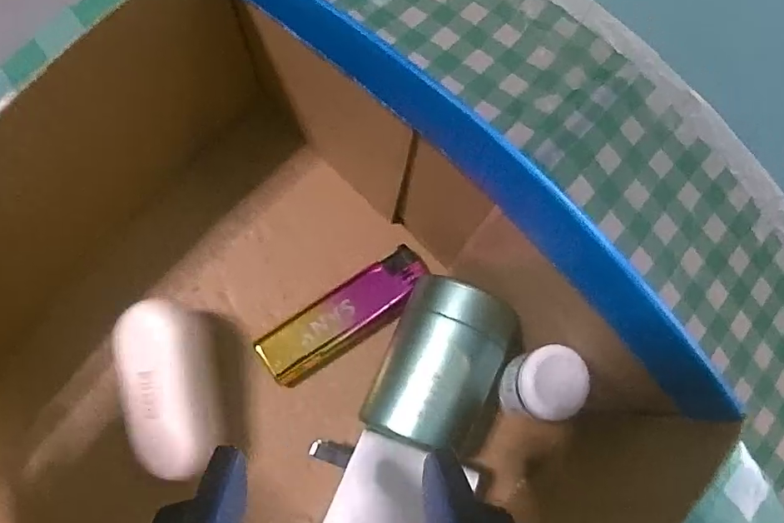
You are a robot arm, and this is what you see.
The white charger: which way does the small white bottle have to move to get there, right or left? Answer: Left.
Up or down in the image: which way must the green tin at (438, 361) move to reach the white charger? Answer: Down.
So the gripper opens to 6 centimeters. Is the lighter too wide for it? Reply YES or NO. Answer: NO.
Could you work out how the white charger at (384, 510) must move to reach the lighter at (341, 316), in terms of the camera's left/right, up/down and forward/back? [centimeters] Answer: 1.6 centimeters to the left; 7.4 centimeters up; 2.8 centimeters forward.
